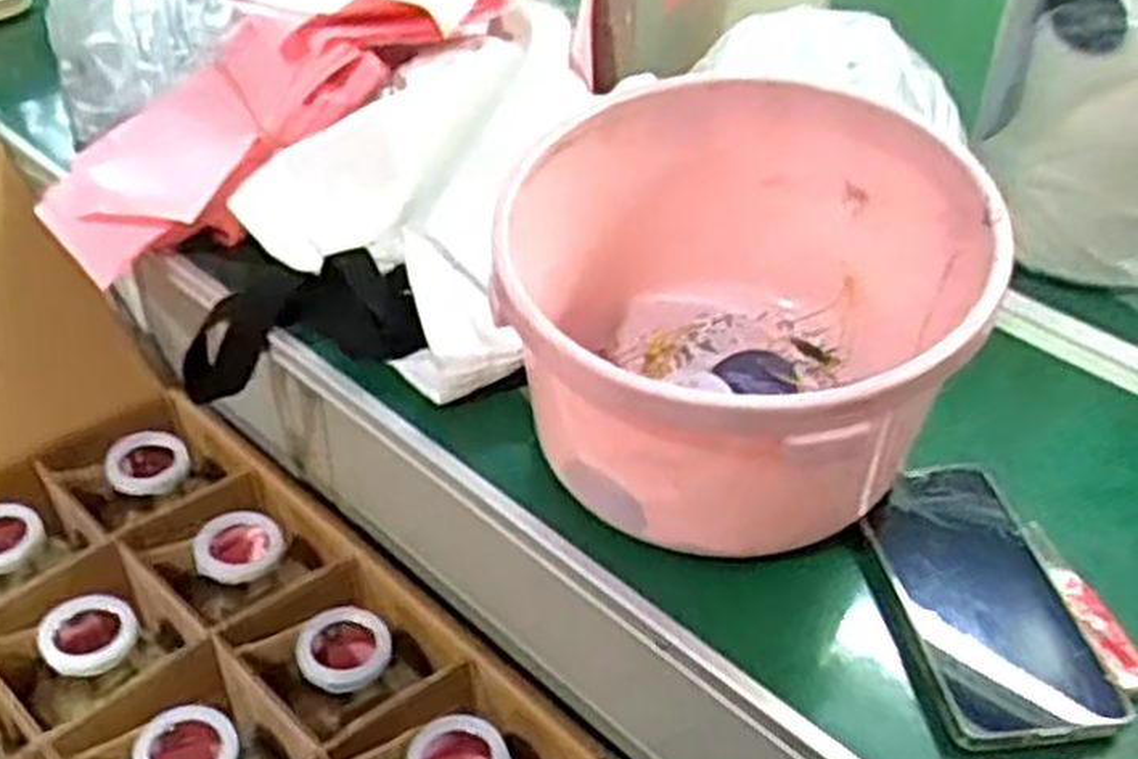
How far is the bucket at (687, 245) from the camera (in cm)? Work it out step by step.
Opposite edges: (490, 277), (1011, 277)
Physical size: about 25.7 cm
Size in the image = 1011 - 490 = 521 px
Focal length: about 1090 px
Distance from the camera = focal length * physical size / size in the image = 1090 * 25.7 / 521 = 53.8 cm
